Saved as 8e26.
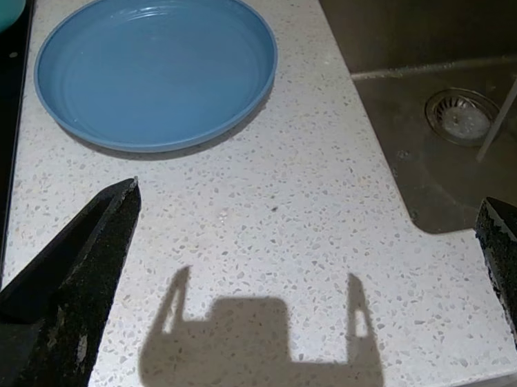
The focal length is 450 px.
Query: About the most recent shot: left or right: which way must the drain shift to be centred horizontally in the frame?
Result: left
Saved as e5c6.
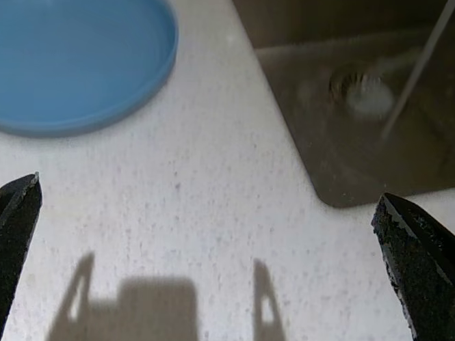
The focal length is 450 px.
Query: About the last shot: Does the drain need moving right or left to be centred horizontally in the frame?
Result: left
